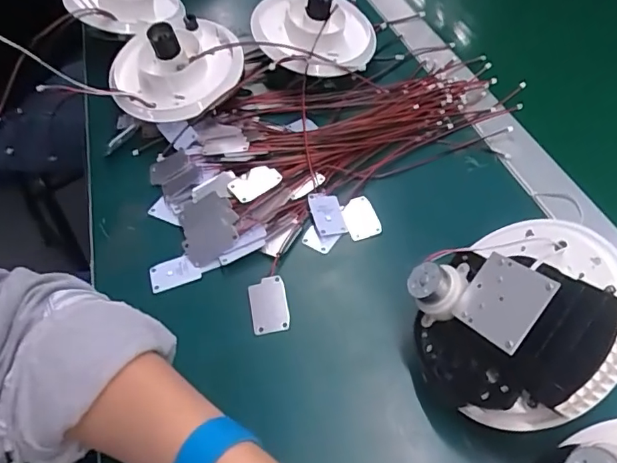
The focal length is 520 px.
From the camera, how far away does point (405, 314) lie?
35.5 centimetres

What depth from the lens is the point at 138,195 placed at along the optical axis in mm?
448

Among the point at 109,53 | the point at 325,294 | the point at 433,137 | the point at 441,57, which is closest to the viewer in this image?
the point at 325,294

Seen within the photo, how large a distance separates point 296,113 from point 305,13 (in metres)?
0.105

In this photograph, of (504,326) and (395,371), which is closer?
(504,326)

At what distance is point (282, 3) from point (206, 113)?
0.528 feet

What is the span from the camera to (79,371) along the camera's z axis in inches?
10.50

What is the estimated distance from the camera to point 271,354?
1.165 ft

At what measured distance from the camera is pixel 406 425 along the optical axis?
1.040ft

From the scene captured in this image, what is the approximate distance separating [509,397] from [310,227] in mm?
196

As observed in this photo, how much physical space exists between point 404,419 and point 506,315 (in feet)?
0.317

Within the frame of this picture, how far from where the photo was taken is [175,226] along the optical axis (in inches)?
16.64

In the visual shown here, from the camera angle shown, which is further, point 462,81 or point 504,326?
point 462,81

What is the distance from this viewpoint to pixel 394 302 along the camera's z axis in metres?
0.362

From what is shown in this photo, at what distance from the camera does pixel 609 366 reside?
0.251 meters

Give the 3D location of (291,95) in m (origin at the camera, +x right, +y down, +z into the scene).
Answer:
(-0.016, -0.136, 0.509)

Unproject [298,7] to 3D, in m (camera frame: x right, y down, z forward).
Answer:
(-0.010, -0.229, 0.522)

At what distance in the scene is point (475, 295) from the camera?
0.965 ft

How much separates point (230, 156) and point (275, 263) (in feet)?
0.344

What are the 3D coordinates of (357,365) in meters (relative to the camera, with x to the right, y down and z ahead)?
(0.033, 0.089, 0.345)

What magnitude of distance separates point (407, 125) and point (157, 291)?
0.260m

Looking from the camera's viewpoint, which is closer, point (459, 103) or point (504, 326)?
point (504, 326)

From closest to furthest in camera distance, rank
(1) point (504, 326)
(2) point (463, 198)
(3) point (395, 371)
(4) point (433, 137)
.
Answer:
(1) point (504, 326), (3) point (395, 371), (2) point (463, 198), (4) point (433, 137)
